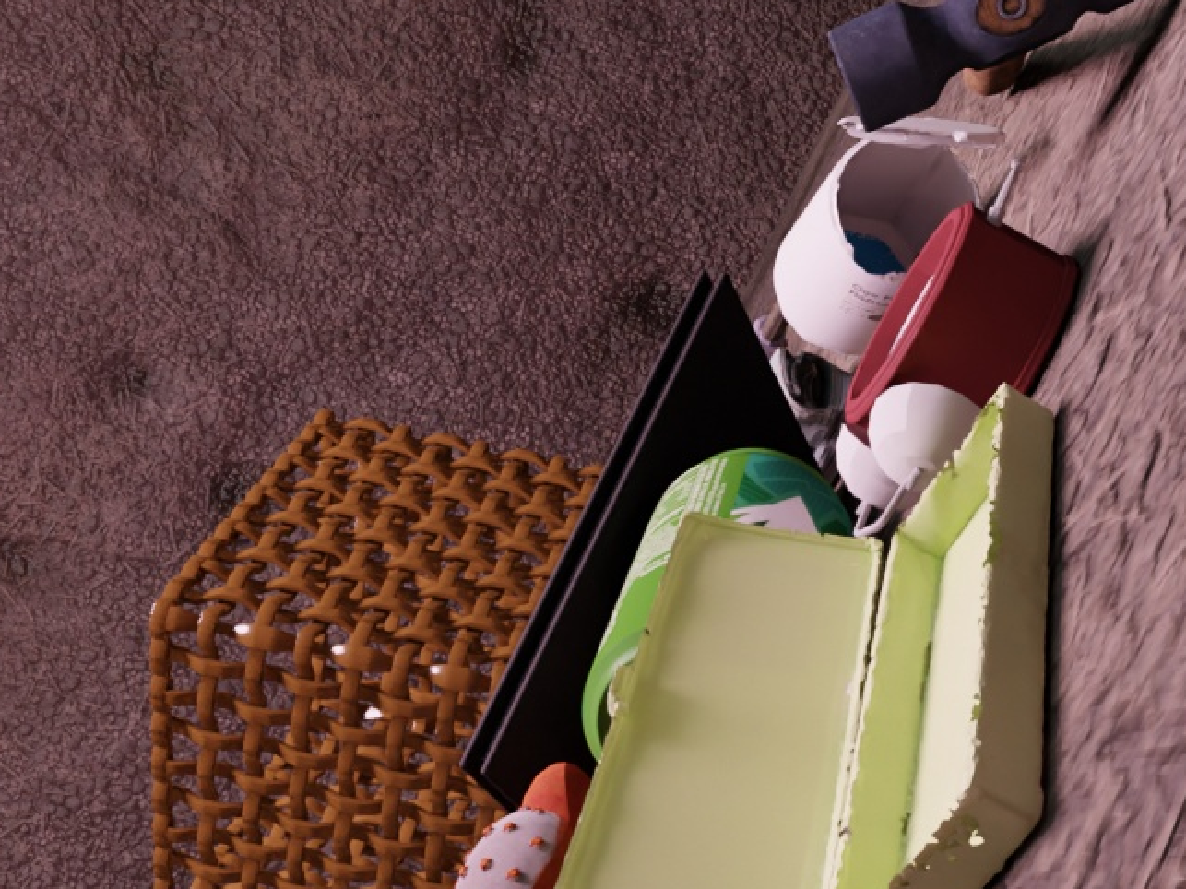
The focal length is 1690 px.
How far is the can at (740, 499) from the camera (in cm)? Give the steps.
Edge pixels: (582, 727), (842, 501)
Physical span ≈ 12.6 cm
Span in the image = √((842 − 582)² + (727 − 501)²) = 344 px
Depth = focal length × physical span / span in the image = 1690 × 12.6 / 344 = 61.9 cm
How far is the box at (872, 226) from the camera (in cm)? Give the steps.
Edge pixels: (931, 117), (815, 353)
Physical span ≈ 11.9 cm
Span in the image = √((931 − 815)² + (353 − 117)²) = 263 px
Depth = focal length × physical span / span in the image = 1690 × 11.9 / 263 = 76.5 cm
